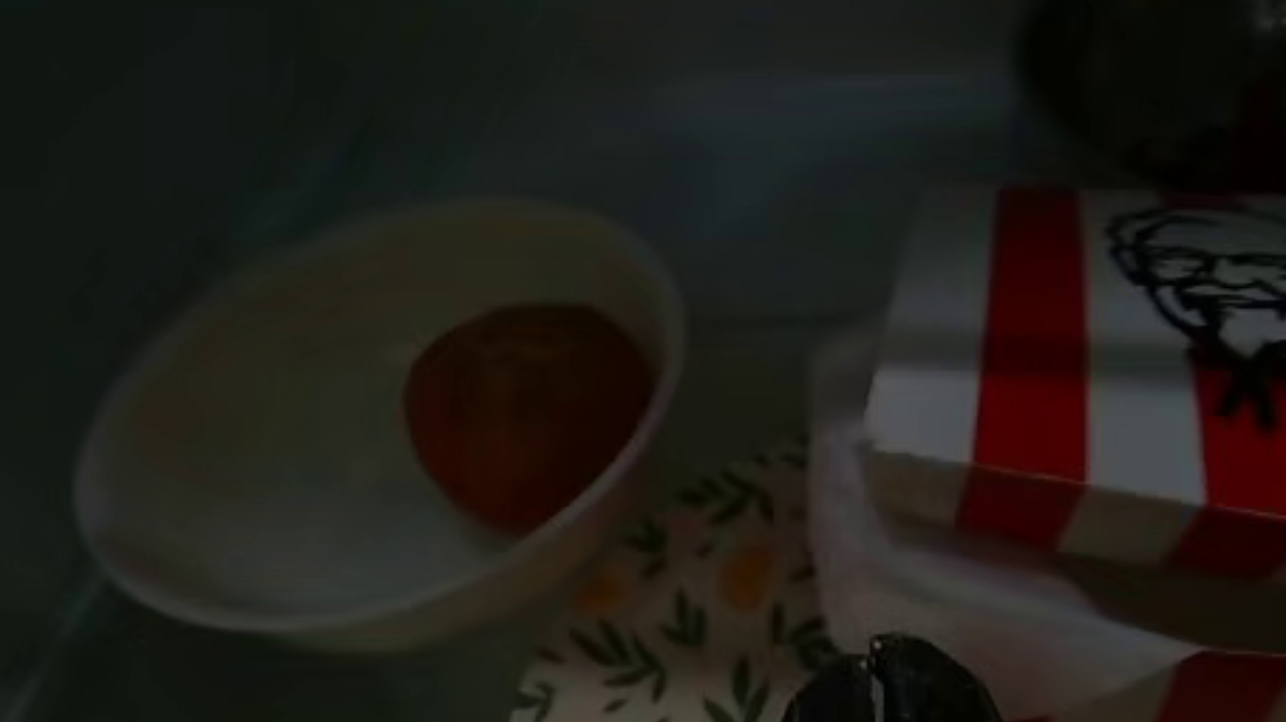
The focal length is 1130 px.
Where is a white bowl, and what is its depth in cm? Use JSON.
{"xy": [253, 494], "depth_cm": 24.9}
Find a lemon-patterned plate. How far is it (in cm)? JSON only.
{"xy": [650, 703], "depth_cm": 21.4}
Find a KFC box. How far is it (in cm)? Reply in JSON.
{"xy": [1210, 386], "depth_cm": 13.9}
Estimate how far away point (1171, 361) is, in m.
0.142
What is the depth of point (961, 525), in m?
0.137
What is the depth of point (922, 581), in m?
0.136
